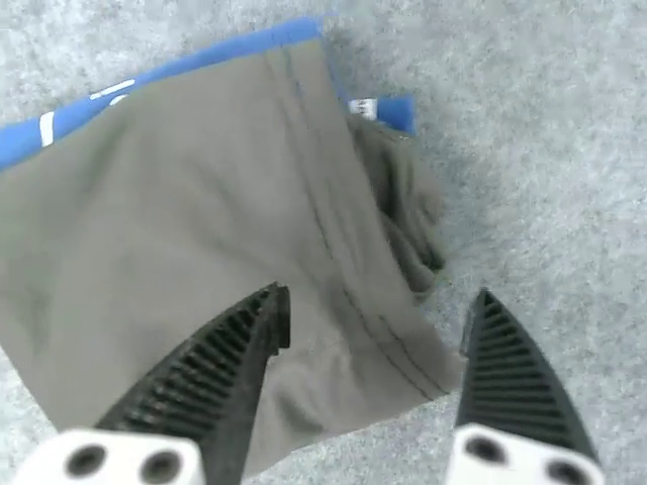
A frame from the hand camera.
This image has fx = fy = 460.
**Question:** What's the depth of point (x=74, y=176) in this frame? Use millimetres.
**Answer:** 148 mm.

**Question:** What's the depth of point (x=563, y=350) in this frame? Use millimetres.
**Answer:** 208 mm.

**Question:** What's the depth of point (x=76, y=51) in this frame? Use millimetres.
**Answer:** 190 mm.

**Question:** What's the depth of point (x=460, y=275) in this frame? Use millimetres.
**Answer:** 203 mm.

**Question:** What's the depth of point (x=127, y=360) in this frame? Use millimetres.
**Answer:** 153 mm.

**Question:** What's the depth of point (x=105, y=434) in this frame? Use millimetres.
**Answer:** 67 mm.

